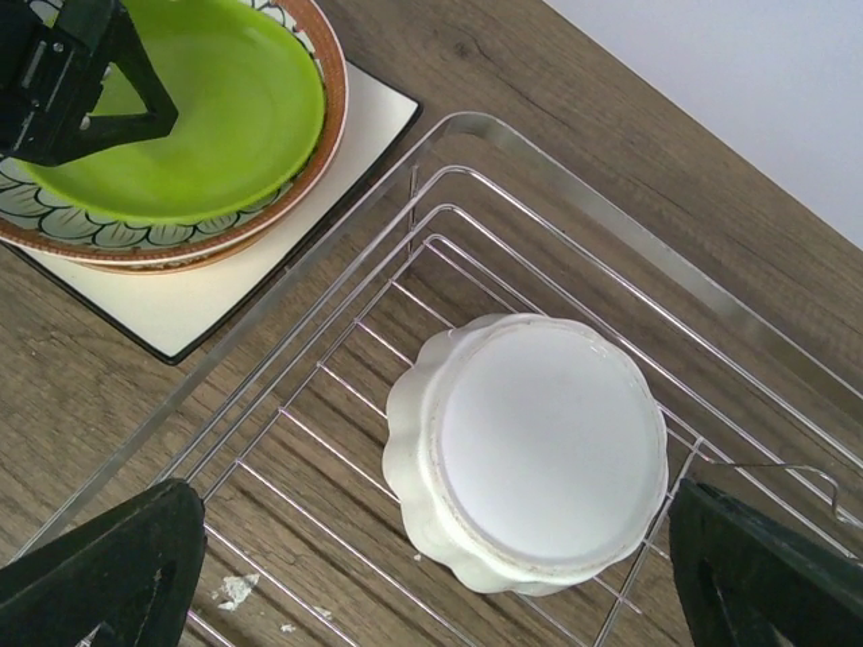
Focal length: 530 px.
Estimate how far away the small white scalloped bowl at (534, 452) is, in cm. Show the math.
Physical span ≈ 12.8 cm
Opposite edges: (399, 502), (654, 400)
Apparent span = √((654 − 399)² + (502 − 400)²) = 275 px
Distance from the camera = focal length × physical span ÷ apparent span = 530 × 12.8 ÷ 275 = 24.7 cm
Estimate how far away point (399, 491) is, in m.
0.243
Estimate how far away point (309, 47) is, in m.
0.295
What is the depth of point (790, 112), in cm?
36.6
